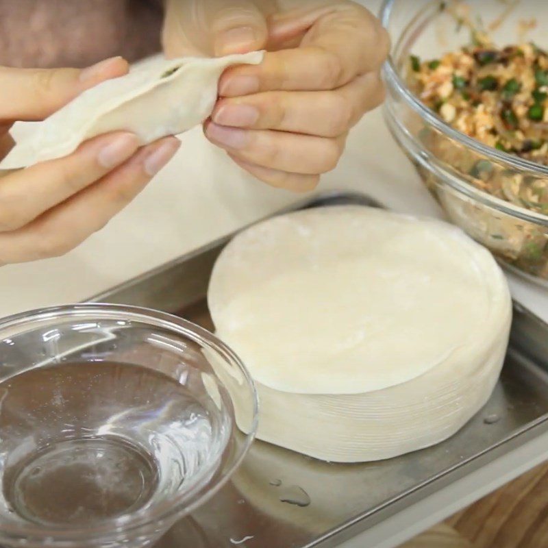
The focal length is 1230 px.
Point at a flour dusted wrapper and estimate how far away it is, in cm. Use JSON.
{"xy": [362, 329], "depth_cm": 37.6}
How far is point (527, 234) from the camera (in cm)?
40.2
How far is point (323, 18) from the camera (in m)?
0.418
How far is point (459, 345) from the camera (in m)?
0.366
